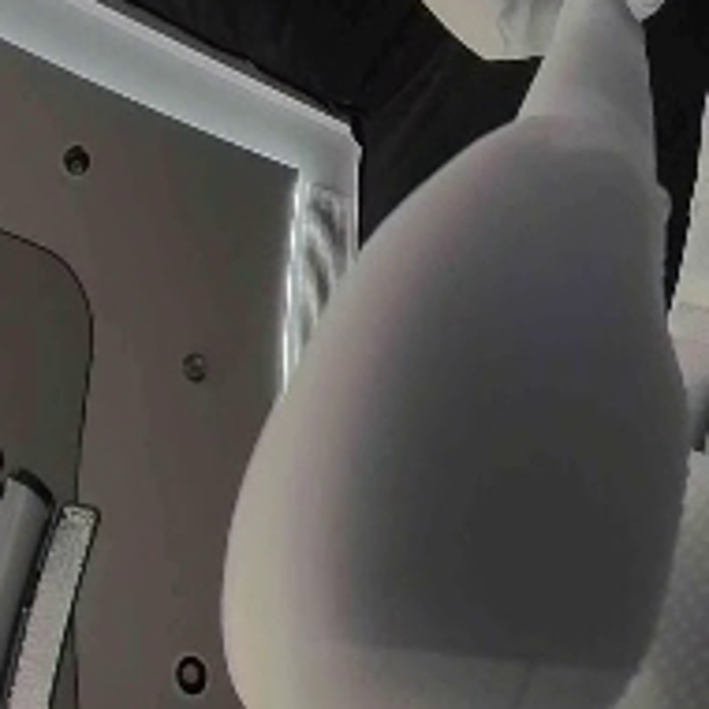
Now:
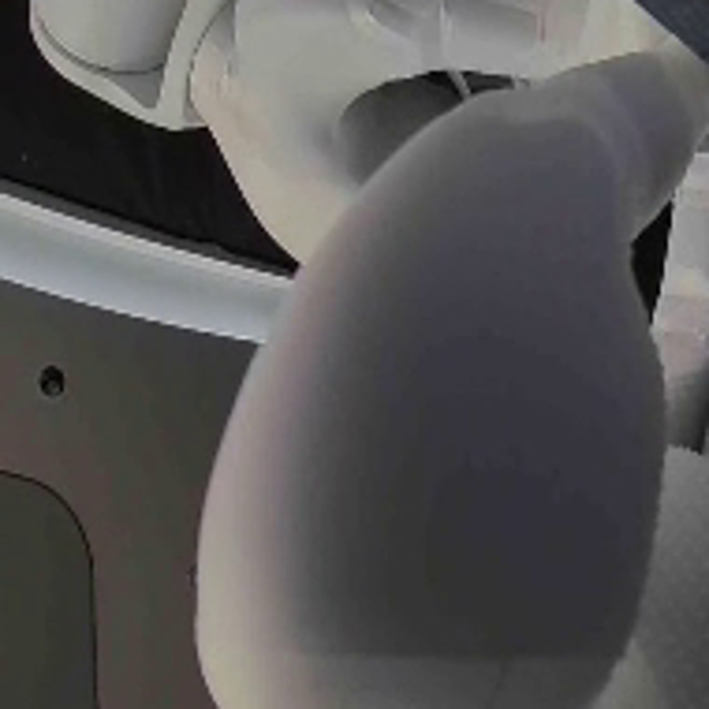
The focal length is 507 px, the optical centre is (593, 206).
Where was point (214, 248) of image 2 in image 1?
[248, 64]
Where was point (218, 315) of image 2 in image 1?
[247, 130]
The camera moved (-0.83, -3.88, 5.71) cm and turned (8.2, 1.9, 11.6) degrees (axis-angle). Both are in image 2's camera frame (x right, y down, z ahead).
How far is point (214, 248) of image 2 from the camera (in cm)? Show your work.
Same point in image 1: (248, 64)
Lens distortion: too large to triangulate
Depth ≈ 135.8 cm
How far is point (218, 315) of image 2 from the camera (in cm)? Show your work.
Same point in image 1: (247, 130)
Lens distortion: too large to triangulate
Depth ≈ 127.5 cm
